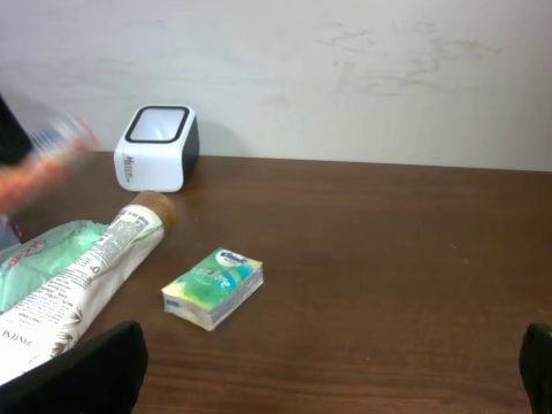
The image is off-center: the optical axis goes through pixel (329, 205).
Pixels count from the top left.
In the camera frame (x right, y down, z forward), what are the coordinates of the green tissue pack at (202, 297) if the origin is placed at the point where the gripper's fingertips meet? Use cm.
(-10.3, 4.0, 20.9)
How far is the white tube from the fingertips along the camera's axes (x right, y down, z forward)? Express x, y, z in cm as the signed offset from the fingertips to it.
(-20.7, 5.3, 17.0)
